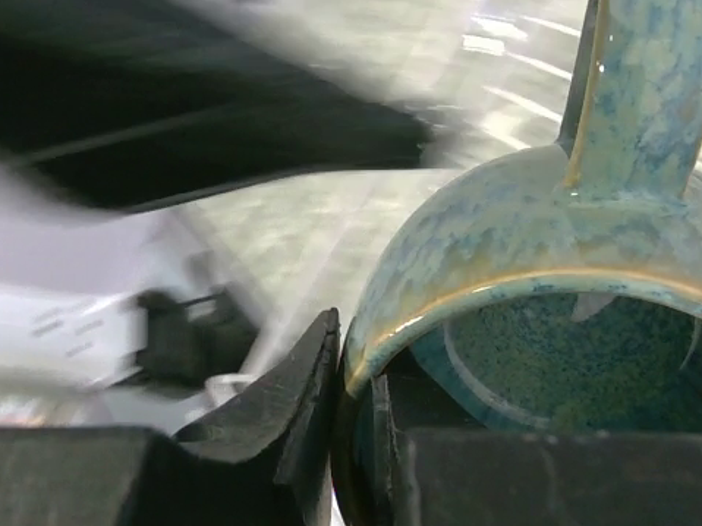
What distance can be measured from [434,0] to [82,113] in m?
0.482

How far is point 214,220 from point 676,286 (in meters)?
0.660

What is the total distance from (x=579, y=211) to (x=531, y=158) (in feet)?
0.076

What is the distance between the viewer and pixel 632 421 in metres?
0.149

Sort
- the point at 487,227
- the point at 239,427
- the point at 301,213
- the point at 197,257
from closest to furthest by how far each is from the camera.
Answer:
the point at 239,427
the point at 487,227
the point at 301,213
the point at 197,257

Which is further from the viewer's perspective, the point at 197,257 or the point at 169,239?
the point at 169,239

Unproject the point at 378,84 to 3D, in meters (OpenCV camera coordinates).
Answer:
(0.027, -0.170, 0.546)

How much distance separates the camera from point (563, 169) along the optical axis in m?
0.102

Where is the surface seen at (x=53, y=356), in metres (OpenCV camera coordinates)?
(-0.215, 0.068, 0.426)

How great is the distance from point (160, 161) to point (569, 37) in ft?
1.269

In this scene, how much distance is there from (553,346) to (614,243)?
2.79 inches

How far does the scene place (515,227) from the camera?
0.094 m

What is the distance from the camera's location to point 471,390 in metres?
0.156

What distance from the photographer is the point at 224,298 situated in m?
0.637

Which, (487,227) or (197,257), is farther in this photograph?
(197,257)

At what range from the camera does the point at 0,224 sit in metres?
0.681

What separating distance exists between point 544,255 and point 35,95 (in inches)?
3.42

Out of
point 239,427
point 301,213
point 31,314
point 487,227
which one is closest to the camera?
point 239,427

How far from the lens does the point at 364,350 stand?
0.336 feet

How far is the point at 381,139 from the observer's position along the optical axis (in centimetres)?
10.4

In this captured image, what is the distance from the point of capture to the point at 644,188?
0.299 feet

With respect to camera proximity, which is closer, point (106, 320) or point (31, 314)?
point (31, 314)

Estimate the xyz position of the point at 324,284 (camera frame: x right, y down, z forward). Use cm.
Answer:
(-2.4, 2.0, 54.4)
